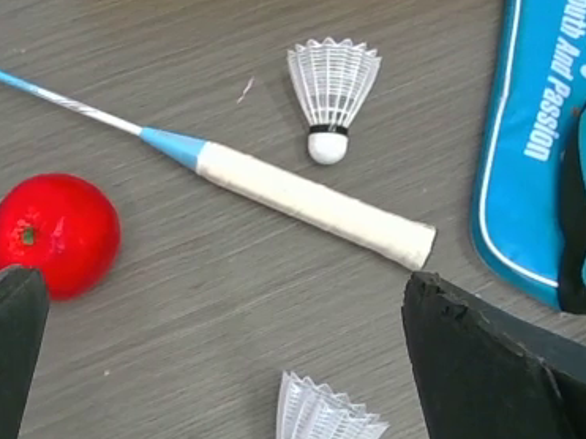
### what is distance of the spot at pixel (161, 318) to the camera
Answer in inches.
15.2 in

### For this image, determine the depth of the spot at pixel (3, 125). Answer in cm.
42.9 cm

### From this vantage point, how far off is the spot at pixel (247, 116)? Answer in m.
0.444 m

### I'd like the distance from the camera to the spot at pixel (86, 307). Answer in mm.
386 mm

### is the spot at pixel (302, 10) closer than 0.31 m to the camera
No

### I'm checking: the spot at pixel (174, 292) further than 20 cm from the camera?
Yes

